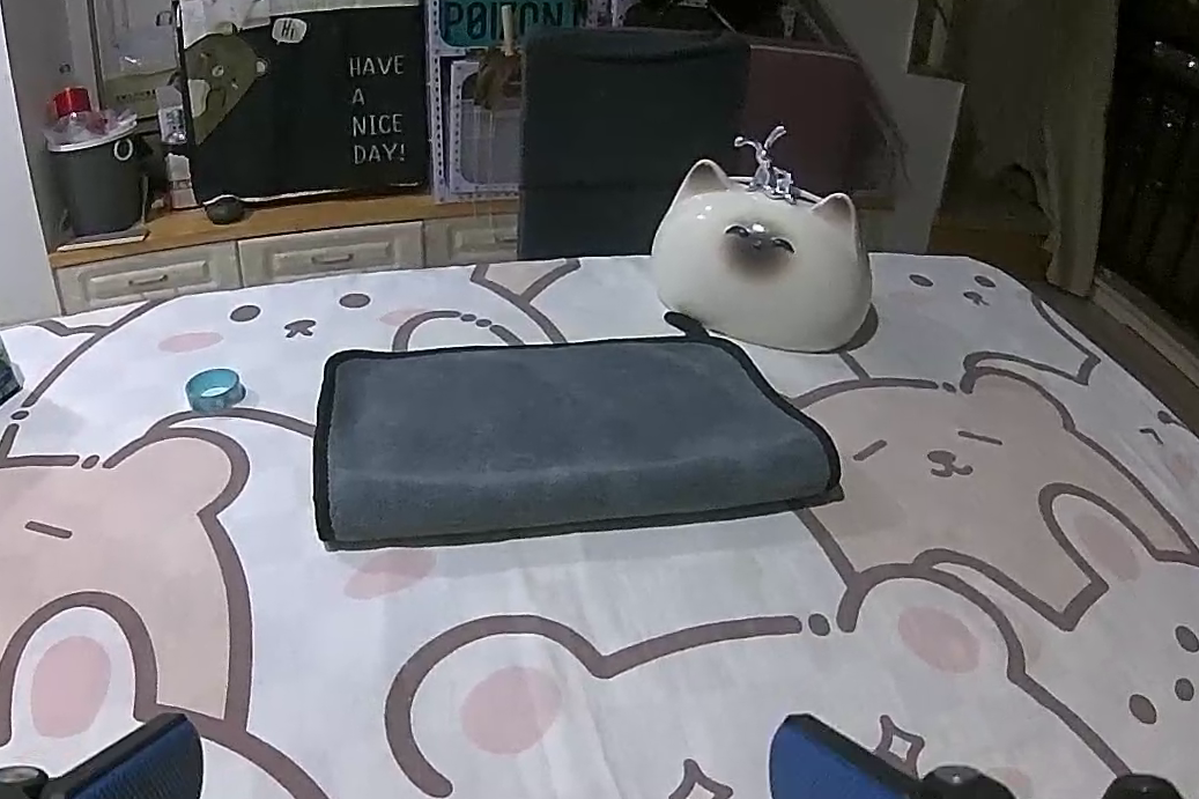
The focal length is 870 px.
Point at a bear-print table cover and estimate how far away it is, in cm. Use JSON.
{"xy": [488, 683], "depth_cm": 38.4}
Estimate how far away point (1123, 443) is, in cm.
53.8
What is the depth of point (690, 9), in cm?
178.7
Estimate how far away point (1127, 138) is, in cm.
216.2
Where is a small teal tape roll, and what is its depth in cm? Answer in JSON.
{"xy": [215, 386], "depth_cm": 55.1}
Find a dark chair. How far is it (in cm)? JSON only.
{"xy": [631, 139], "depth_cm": 123.1}
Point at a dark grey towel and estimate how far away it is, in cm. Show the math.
Position in the image: (562, 439)
Opposite edges: (313, 447), (818, 424)
Size in pixels = √((818 − 313)² + (447 − 424)²) = 506 px
Physical size ≈ 29.6 cm
Depth = focal length × physical size / size in pixels = 870 × 29.6 / 506 = 50.9 cm
